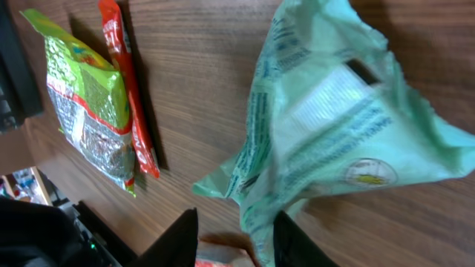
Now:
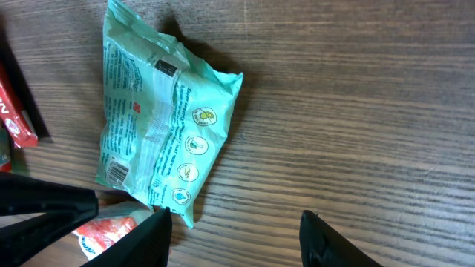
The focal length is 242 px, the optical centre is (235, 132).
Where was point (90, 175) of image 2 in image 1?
[198, 214]
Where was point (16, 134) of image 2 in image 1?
[143, 163]
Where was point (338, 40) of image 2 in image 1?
out of view
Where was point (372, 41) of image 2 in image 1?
out of view
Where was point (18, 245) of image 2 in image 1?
out of view
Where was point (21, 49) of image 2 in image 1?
[159, 99]
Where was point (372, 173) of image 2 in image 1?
out of view
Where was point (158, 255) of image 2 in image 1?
on the gripper
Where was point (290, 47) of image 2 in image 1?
out of view
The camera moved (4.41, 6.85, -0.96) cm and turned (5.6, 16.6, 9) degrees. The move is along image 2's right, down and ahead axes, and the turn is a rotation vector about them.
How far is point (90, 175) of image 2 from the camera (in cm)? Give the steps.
In image 1: (198, 214)
Lens distortion: small
Without the rotation = (198, 214) rotated by (-5.6, -16.6, -9) degrees = (135, 261)
Shift in y = 261 − 175 = 86 px
Pixels from centre = 261 − 132 = 129 px
Depth = (focal length × move down − pixels from centre × move ahead) ÷ shift = (242 × 6.85 − 129 × (-0.96)) ÷ 86 = (1657.7 − (-123.84)) ÷ 86 = 1781.54 ÷ 86 = 20.7 cm
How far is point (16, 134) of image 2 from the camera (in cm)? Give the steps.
In image 1: (143, 163)
Lens distortion: small
Without the rotation = (143, 163) rotated by (-5.6, -16.6, -9) degrees = (57, 218)
Shift in y = 218 − 134 = 84 px
Pixels from centre = 218 − 132 = 86 px
Depth = (focal length × move down − pixels from centre × move ahead) ÷ shift = (242 × 6.85 − 86 × (-0.96)) ÷ 84 = (1657.7 − (-82.56)) ÷ 84 = 1740.26 ÷ 84 = 20.7 cm
